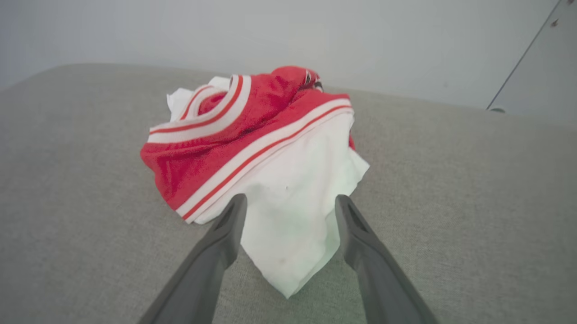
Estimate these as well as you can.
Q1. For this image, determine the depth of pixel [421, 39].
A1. About 42.1 cm.

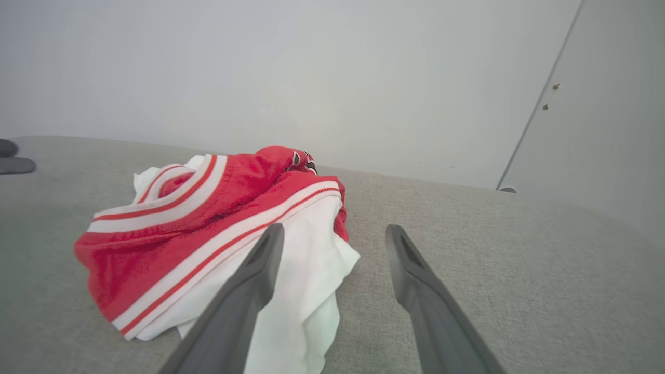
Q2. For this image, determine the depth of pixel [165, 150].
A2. About 39.6 cm.

